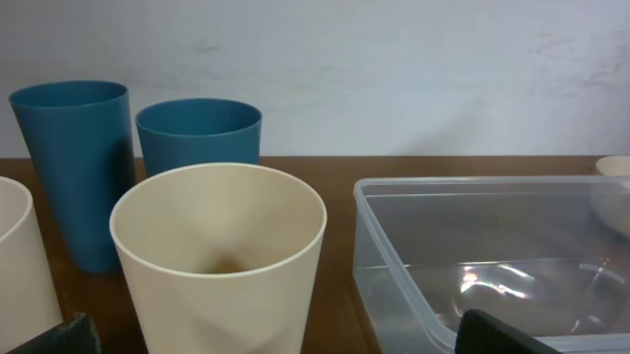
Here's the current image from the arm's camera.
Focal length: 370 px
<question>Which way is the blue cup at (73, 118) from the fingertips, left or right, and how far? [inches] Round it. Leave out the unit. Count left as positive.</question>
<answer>6</answer>
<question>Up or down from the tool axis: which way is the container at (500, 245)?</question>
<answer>down</answer>
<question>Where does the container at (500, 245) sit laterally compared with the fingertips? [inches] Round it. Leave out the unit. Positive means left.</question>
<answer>-9</answer>
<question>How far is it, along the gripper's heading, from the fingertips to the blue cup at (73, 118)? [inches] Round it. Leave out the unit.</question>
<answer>8</answer>
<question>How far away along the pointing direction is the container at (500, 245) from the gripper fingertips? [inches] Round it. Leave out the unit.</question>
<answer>10</answer>
